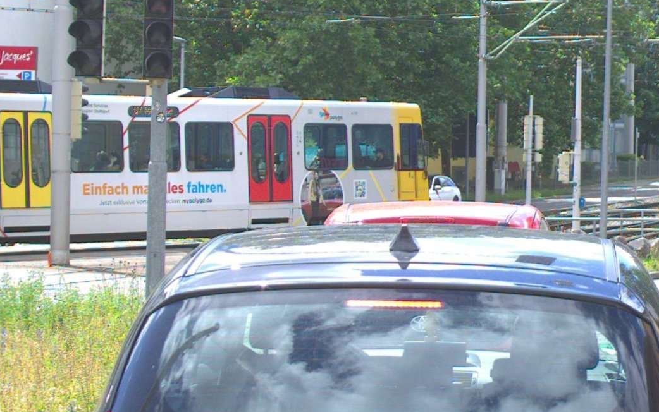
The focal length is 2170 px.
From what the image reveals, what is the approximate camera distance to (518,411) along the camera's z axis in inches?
196

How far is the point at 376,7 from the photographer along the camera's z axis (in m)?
71.3

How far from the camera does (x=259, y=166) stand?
166 feet

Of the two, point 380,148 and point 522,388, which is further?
point 380,148

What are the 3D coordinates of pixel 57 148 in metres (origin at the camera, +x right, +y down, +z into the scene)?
(-5.77, -1.20, 46.23)

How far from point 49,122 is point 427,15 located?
2942 cm

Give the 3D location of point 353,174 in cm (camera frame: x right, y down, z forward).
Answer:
(58, -77, 5284)

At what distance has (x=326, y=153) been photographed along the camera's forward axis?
171 feet

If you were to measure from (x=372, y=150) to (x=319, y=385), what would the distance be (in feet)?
158

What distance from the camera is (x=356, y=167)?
53647mm

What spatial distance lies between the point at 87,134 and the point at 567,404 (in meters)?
35.9

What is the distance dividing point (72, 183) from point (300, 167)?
1186cm

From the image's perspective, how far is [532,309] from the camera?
4555 millimetres

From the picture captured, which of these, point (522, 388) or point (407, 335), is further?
point (522, 388)

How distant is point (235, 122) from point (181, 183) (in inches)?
84.2

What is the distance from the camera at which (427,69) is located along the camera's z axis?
75937 millimetres

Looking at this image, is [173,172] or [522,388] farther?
[173,172]

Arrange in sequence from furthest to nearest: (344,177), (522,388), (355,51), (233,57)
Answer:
(233,57), (355,51), (344,177), (522,388)

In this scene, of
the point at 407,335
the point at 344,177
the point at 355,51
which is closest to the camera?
the point at 407,335

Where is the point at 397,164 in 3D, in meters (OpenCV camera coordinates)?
(1.73, -1.04, 54.99)

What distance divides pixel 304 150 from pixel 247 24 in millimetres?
27406

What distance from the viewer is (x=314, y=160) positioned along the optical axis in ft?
170

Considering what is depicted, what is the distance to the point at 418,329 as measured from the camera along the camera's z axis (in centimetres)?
463
